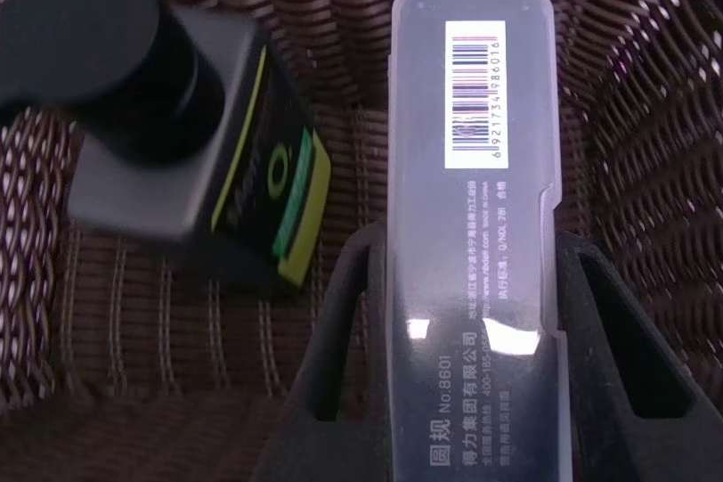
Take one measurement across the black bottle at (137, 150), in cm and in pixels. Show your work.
Physical span ≈ 6.1 cm
Opposite edges: (103, 230), (199, 9)
Span in pixels = √((199 − 103)² + (230 − 9)²) = 241 px
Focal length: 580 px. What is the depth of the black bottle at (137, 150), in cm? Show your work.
Distance = focal length × physical span ÷ span in pixels = 580 × 6.1 ÷ 241 = 14.7 cm
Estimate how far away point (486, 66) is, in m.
0.11
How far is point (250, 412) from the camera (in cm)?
22.1
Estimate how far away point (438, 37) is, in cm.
11.4
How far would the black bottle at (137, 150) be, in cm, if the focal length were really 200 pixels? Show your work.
Distance = focal length × physical span ÷ span in pixels = 200 × 6.1 ÷ 241 = 5.1 cm
